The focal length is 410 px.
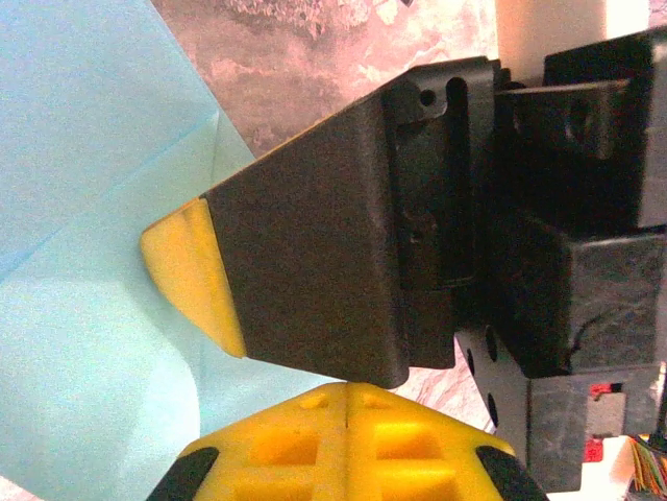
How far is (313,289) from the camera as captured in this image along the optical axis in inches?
3.12

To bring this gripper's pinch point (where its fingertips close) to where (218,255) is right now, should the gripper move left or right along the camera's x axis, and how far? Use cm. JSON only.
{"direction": "left", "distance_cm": 2.5}

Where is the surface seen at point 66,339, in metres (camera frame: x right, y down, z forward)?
(-0.066, 0.022, 0.099)

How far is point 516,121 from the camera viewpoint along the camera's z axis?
70 mm

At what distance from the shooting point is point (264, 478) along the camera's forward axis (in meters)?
0.06

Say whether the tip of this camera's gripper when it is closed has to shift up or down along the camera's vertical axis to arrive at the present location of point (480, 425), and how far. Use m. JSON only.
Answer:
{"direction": "down", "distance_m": 0.078}

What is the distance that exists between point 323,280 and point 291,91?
77mm

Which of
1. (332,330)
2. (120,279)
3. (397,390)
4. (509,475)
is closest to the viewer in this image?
(509,475)

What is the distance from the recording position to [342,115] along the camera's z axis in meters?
0.07

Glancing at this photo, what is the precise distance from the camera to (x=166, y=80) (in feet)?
0.34

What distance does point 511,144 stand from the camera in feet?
0.24

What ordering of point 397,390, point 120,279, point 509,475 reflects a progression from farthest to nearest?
point 397,390 → point 120,279 → point 509,475

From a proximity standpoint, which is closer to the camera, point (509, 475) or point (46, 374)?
point (509, 475)

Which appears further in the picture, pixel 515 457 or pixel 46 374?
pixel 46 374

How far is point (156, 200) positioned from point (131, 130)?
1.8cm

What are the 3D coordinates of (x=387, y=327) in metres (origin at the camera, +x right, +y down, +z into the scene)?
(0.010, 0.015, 0.081)

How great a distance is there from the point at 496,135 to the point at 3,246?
0.341 ft

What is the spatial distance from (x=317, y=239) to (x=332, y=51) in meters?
0.09

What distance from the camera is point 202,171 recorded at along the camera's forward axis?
0.12m

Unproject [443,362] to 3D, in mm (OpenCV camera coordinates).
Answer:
(23, 25, 90)

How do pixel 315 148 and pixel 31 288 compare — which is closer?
pixel 315 148

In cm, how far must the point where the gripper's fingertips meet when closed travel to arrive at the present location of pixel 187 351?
5.4

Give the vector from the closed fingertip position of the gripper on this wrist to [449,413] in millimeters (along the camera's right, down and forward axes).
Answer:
(63, 58, 141)

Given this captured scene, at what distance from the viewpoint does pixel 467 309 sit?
8.7cm

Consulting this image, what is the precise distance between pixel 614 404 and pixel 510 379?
16 millimetres

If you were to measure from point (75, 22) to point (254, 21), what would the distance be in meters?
0.05

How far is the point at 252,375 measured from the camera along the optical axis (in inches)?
5.41
